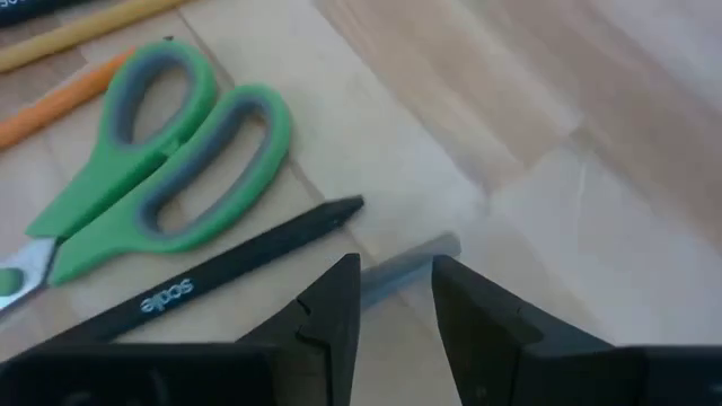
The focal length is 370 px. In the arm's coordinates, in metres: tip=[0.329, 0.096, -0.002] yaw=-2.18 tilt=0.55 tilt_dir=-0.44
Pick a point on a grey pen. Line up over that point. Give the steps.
Grey pen: at (408, 263)
Where the gripper would land: (397, 267)
Gap right in the image: about 0.004 m
Gap up in the image: about 0.001 m
Image right, in the arm's axes = (cos(yaw), sin(yaw)) = (cos(-2.18), sin(-2.18)) = (-0.572, -0.820)
Image up, in the arm's axes = (-sin(yaw), cos(yaw)) = (0.820, -0.572)
Move = gap right * image right + gap up * image up = 0.004 * (-0.572, -0.820) + 0.001 * (0.820, -0.572) = (-0.001, -0.004) m
Target = tip + move = (0.329, 0.096) + (-0.001, -0.004) = (0.328, 0.092) m
Length of the move = sqrt((-0.001)^2 + (-0.004)^2) = 0.004 m
Lined up already (within 0.02 m)? 0.004 < 0.02, so yes
